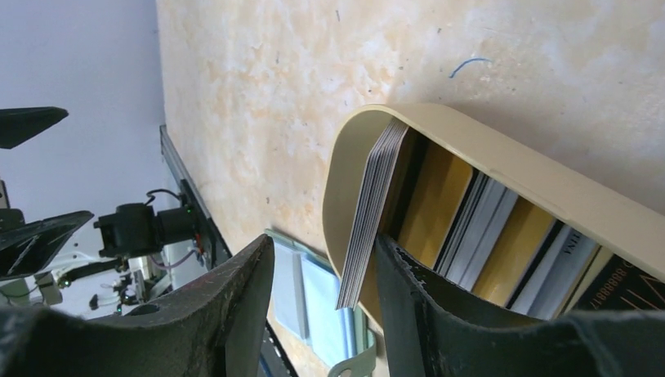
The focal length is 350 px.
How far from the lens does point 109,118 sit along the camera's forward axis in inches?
30.10

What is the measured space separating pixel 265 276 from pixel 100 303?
421.9cm

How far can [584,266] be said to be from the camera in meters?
0.118

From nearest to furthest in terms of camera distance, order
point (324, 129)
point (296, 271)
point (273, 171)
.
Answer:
point (324, 129) → point (296, 271) → point (273, 171)

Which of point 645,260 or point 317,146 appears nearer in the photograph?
point 645,260

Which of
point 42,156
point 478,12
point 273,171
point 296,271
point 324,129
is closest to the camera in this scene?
point 478,12

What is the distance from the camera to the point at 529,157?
123 mm

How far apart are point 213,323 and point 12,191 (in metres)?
0.937

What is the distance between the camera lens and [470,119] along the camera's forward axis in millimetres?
146

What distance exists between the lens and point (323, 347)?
304 millimetres

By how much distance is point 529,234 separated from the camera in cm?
12.5

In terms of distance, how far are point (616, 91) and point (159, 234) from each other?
2.080 ft

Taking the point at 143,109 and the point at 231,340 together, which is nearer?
the point at 231,340

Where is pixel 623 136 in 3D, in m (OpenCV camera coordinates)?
(0.096, -0.017, 0.115)

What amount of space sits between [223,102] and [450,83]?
33.7 cm

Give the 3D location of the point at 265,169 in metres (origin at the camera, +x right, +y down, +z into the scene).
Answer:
(-0.069, -0.019, 0.365)

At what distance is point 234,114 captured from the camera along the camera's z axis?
0.409 m

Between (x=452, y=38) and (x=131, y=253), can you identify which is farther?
(x=131, y=253)

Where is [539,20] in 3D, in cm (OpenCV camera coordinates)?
(7.7, -6.2, 13.0)

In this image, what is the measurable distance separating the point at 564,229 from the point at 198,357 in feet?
0.383

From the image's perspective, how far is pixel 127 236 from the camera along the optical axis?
0.558m

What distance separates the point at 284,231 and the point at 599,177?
27.2 cm

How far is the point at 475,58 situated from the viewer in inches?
6.03
